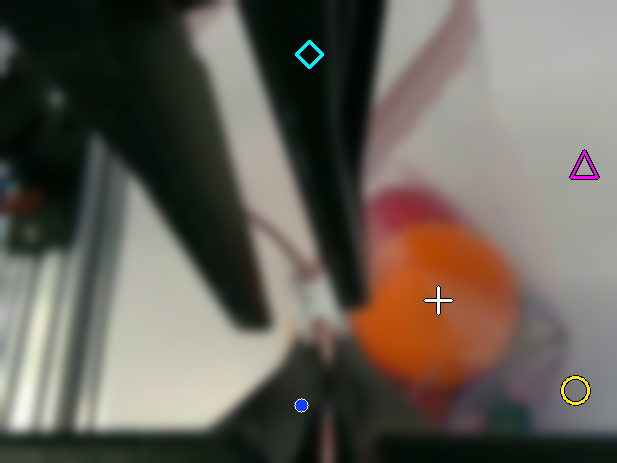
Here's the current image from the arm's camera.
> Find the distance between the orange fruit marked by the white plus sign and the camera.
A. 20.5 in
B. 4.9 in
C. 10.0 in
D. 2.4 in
C
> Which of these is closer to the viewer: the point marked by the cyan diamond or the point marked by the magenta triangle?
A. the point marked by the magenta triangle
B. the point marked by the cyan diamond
B
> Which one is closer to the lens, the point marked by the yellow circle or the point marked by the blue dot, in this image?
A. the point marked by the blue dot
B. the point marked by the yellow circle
A
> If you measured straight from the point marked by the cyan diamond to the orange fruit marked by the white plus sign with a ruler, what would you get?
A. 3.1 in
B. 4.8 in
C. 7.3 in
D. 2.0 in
C
